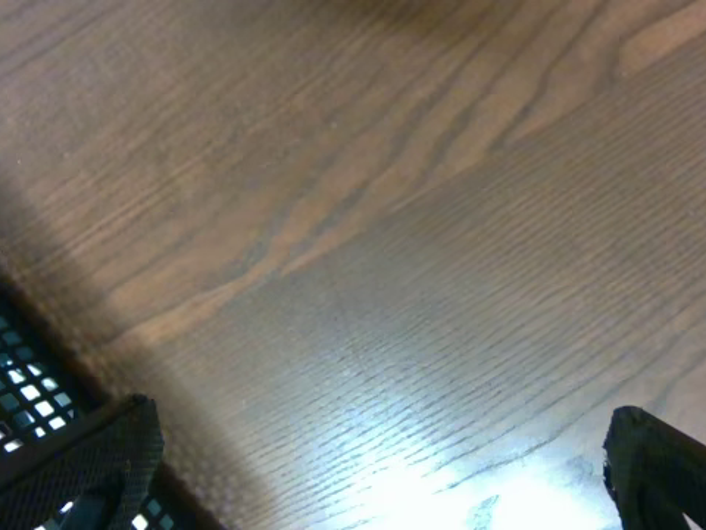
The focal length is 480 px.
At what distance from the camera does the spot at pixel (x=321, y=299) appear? 28.8 cm.
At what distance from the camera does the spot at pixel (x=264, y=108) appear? 28.1 cm.
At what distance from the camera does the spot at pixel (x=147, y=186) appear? 29.6 cm.
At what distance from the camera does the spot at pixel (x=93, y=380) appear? 31.4 cm.
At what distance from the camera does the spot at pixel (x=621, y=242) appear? 26.1 cm.
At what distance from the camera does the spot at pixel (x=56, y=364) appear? 31.1 cm.
